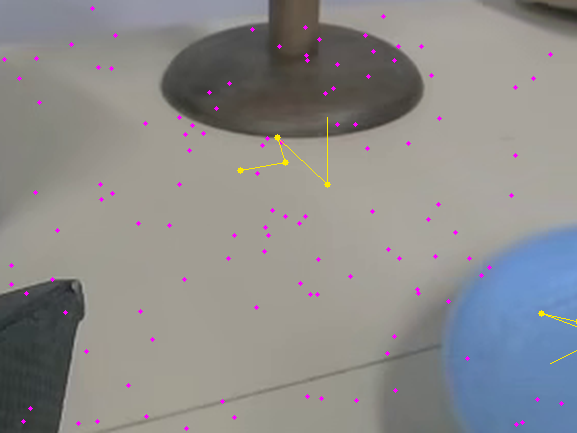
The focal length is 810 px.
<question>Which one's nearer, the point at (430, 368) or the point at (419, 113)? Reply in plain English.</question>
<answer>Comparing how far the point at (430, 368) and the point at (419, 113) are from the camera, the nearer is the point at (430, 368).</answer>
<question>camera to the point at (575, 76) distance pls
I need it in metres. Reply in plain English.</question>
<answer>The range from the camera to the point at (575, 76) is 0.504 m.</answer>
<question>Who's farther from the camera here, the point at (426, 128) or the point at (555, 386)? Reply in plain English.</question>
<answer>Of the point at (426, 128) and the point at (555, 386), the more distant from the viewpoint is the point at (426, 128).</answer>
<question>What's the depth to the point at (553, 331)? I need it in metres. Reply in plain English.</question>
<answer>The camera sees the point at (553, 331) at a depth of 0.282 m.</answer>
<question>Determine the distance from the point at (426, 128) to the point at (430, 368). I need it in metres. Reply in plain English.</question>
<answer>As the crow flies, the point at (426, 128) to the point at (430, 368) is 0.195 m.</answer>
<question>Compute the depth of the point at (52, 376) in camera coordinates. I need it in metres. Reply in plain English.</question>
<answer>Looking through the camera, the point at (52, 376) is about 0.091 m away.</answer>
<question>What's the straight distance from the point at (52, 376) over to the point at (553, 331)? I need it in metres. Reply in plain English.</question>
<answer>Taking depth into account, the point at (52, 376) and the point at (553, 331) are 0.226 m apart.</answer>
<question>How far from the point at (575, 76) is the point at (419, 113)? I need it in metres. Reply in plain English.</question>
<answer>The point at (419, 113) and the point at (575, 76) are 0.118 m apart.</answer>
